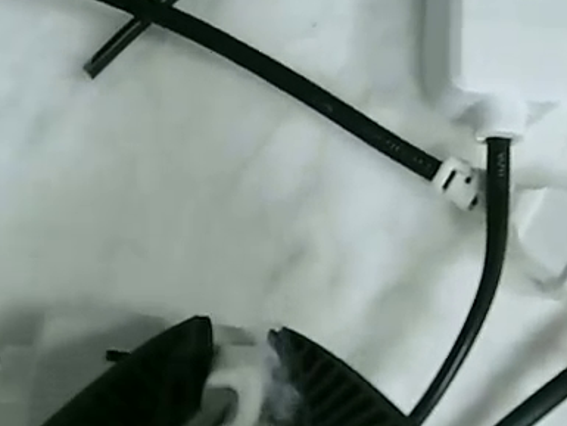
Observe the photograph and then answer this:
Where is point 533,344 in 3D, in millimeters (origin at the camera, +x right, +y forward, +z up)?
(51, 134, -27)

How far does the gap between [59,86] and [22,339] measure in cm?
5.2

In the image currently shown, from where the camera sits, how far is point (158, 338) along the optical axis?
12.4 cm

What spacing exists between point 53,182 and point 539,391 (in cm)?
10.5

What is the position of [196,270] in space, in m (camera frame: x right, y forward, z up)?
(-0.018, 0.133, -0.012)

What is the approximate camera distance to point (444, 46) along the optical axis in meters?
0.14

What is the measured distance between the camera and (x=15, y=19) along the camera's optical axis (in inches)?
5.50

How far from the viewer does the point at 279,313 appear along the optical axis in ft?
0.43

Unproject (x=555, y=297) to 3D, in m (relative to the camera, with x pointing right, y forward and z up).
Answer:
(0.056, 0.136, -0.017)

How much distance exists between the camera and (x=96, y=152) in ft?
0.45

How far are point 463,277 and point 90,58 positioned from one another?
0.09m

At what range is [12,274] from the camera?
0.13 meters

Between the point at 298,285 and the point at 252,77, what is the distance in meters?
0.04

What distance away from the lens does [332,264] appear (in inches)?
5.31

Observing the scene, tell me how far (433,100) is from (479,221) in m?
0.03

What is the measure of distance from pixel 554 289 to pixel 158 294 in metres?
0.08

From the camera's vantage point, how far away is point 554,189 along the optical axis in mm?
139

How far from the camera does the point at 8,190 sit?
0.13 meters
